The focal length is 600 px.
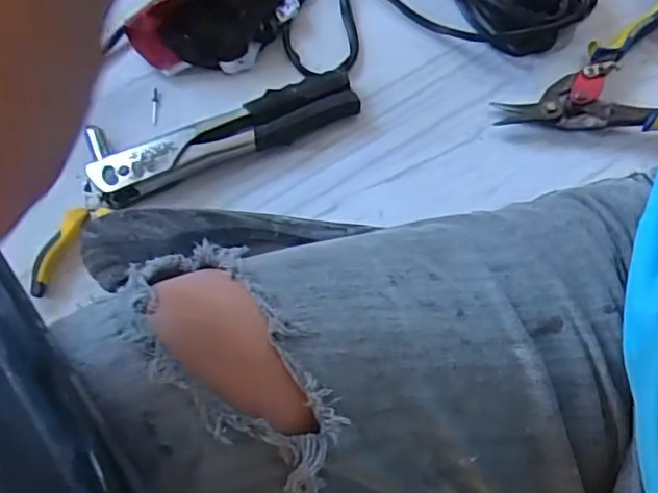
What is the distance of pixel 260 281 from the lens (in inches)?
9.47

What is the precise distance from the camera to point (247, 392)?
0.684ft

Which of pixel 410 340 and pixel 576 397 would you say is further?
pixel 576 397

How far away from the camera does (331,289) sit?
0.246 m

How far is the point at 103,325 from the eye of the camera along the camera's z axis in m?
0.213

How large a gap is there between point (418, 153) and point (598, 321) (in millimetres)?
301

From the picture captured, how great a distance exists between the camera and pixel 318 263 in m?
0.258

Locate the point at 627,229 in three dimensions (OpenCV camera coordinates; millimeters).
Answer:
(157, -9, 318)

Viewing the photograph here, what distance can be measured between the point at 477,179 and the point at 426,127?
0.226 ft

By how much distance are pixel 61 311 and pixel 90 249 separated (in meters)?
0.126

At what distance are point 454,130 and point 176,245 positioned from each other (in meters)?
0.297

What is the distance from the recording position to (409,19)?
61.1 centimetres

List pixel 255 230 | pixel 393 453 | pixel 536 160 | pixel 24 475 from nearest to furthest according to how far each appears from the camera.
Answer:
pixel 24 475 < pixel 393 453 < pixel 255 230 < pixel 536 160

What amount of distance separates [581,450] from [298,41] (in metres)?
0.456

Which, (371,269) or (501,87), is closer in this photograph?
(371,269)

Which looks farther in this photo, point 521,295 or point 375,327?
point 521,295

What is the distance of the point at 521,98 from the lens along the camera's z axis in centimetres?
58.3

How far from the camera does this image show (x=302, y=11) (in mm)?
606

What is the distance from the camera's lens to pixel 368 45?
23.66 inches

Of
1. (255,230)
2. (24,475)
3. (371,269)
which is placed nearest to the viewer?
(24,475)

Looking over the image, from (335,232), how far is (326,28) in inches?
10.96

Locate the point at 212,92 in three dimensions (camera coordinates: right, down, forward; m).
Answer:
(-0.111, -0.148, 0.580)

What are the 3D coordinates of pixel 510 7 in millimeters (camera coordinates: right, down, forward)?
(168, -221, 560)
